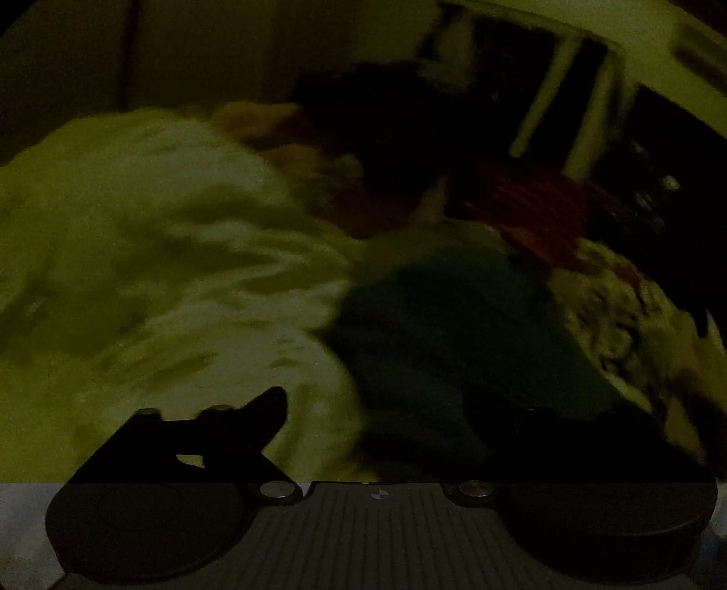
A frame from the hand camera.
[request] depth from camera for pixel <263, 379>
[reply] 22.0cm
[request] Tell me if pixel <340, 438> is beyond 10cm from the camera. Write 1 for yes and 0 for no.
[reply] 1
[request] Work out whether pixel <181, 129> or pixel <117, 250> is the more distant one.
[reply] Pixel <181, 129>
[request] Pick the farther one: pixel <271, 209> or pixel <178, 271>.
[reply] Pixel <271, 209>
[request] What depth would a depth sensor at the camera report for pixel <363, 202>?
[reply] 44.7cm
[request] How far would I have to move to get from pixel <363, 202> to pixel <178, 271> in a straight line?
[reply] 26.2cm
